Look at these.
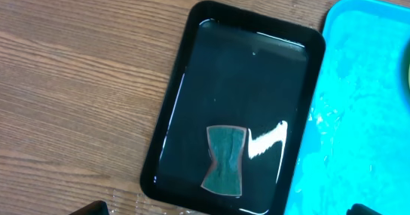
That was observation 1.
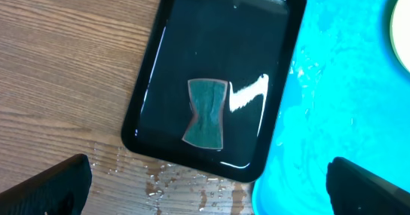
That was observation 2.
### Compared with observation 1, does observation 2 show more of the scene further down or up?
down

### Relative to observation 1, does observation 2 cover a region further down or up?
down

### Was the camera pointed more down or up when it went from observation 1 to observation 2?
down

